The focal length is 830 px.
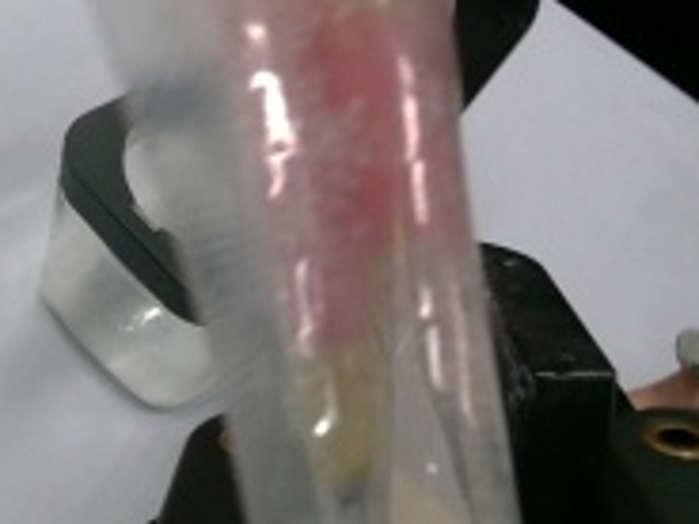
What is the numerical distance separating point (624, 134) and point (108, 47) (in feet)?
0.919

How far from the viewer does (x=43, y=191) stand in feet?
1.018

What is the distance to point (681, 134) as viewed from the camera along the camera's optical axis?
1.600 ft

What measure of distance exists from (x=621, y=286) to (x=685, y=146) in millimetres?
129

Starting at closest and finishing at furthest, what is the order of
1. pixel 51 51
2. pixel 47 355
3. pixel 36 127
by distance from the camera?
pixel 47 355
pixel 36 127
pixel 51 51

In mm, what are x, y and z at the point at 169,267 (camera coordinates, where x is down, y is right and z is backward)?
(2, -48, -218)

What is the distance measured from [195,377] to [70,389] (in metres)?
0.046

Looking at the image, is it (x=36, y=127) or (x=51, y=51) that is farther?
(x=51, y=51)

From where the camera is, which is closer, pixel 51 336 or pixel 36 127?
pixel 51 336

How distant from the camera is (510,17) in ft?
0.733

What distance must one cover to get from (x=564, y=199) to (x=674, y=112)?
12.8 cm

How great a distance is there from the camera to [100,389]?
0.913 ft

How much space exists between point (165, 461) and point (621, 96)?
34.4cm

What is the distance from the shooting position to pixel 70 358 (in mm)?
280

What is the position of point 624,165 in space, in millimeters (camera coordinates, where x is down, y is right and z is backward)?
(-52, 148, -452)

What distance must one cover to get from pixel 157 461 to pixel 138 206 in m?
0.095

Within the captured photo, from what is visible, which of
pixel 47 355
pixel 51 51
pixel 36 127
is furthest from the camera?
pixel 51 51

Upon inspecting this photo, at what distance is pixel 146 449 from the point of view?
0.895ft

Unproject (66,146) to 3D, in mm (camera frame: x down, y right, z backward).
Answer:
(-32, -78, -227)

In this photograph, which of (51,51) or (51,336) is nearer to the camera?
(51,336)

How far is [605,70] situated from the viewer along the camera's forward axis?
491mm

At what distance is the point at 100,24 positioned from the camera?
36.6 cm

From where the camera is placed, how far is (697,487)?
0.067 m
